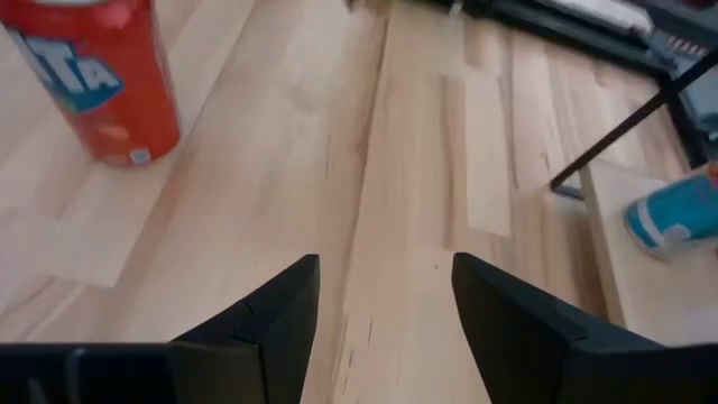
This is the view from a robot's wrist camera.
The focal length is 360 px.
Operator: Is the point at (684, 217) nearer to the camera than the point at (642, 131), or the other way round? Tell me briefly.
Robot: The point at (684, 217), by the look of it.
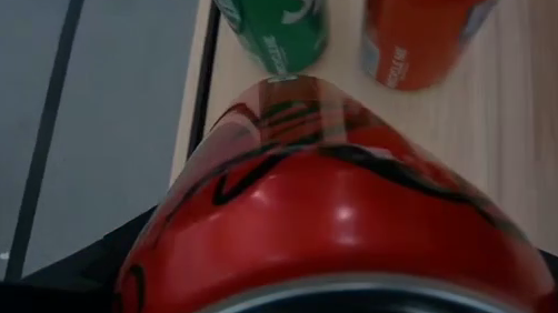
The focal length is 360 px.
Operator: Is the point at (278, 9) nearer to the camera than the point at (36, 62), or the other way round? Tell me briefly.
Robot: The point at (278, 9), by the look of it.
